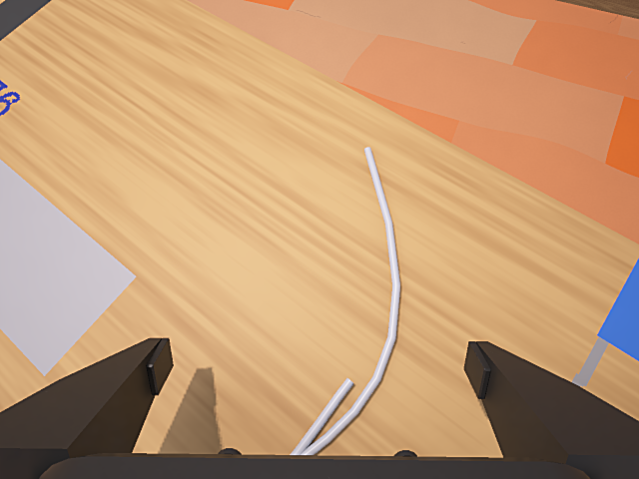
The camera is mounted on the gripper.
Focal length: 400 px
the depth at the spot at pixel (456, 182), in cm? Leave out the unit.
17.7

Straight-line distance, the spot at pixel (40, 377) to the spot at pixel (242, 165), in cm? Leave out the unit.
12.2

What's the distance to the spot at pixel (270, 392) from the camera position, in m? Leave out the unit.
0.152

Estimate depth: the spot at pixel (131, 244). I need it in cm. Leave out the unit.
17.9

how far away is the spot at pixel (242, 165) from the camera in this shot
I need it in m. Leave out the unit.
0.190

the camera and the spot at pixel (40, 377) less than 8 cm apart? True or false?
False

